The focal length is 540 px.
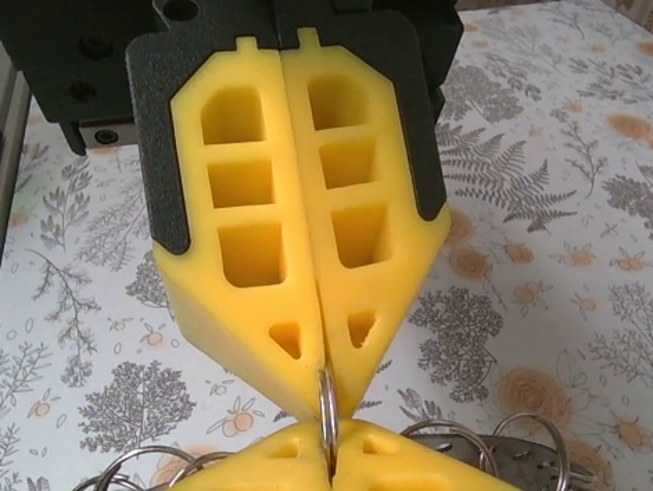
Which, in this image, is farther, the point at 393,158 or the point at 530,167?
the point at 530,167

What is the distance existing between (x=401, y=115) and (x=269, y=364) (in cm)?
4.9

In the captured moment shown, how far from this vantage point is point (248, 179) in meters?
0.092

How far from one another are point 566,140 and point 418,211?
0.453m

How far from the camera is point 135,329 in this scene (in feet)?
1.118

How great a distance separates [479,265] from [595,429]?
12.8 centimetres

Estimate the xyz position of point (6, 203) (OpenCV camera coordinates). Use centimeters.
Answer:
(-25.3, -3.3, 42.2)

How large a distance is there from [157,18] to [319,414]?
77mm

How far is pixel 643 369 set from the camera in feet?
1.071

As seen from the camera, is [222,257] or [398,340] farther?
[398,340]

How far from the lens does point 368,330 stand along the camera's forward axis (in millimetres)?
93

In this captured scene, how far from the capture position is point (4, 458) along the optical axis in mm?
282

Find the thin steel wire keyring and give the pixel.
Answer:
(326, 400)

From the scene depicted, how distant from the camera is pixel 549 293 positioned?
0.367 m

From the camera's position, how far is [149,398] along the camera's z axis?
0.308m

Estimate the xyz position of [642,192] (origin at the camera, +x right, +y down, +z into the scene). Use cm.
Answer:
(26.0, -4.4, 44.3)

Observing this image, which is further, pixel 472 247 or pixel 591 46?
pixel 591 46

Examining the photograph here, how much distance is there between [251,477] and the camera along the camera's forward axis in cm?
7.1
